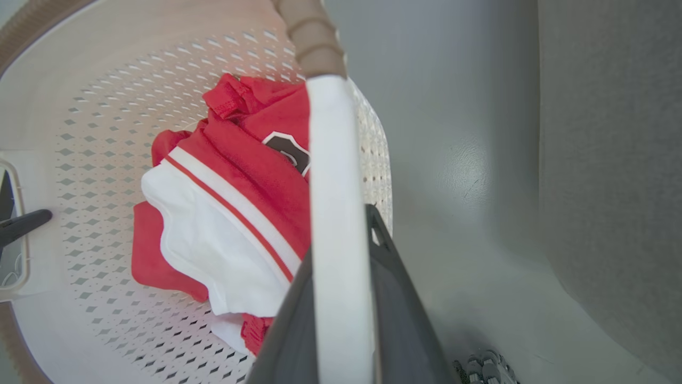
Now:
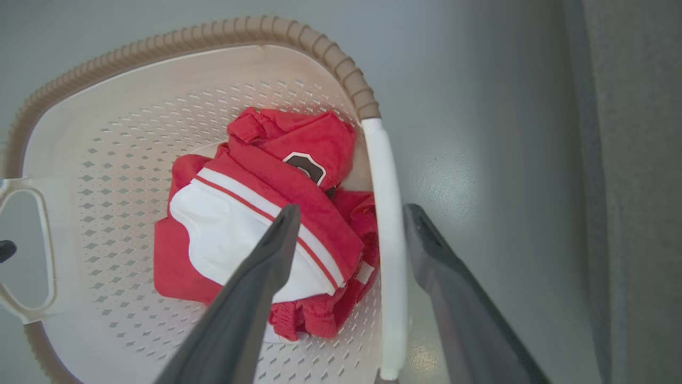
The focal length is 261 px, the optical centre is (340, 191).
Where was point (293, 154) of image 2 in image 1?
moved
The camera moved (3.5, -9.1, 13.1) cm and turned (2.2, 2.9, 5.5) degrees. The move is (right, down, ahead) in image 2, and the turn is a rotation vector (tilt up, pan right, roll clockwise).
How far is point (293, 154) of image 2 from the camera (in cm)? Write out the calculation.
Match in image 1: it moved, so can't triangulate
Estimated depth ≈ 18.9 cm
